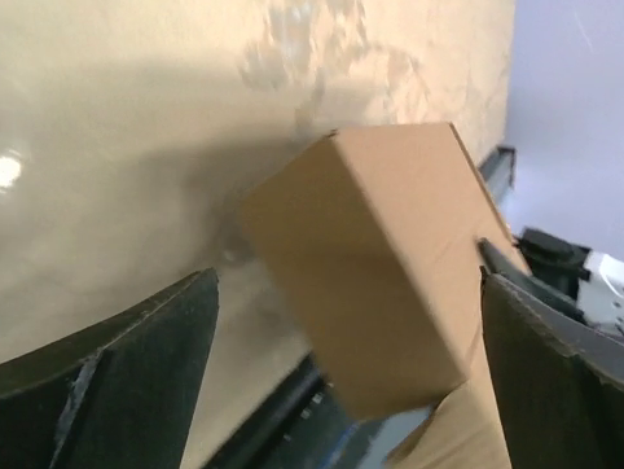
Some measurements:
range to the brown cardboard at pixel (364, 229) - 6.7 in
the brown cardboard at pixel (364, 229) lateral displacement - right by 0.2 in
